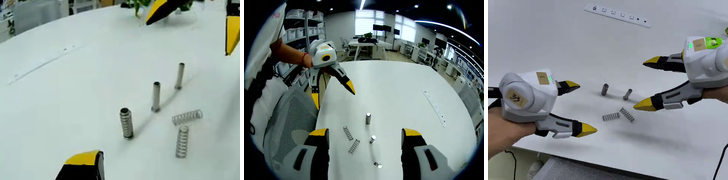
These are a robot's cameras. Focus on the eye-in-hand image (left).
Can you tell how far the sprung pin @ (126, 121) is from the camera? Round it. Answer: 21 cm.
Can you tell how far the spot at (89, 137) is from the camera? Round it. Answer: 25 cm.
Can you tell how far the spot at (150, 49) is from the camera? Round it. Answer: 48 cm.
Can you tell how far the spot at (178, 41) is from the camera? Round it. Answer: 52 cm.
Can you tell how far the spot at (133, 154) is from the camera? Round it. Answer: 22 cm.
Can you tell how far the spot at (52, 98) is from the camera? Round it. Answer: 33 cm.
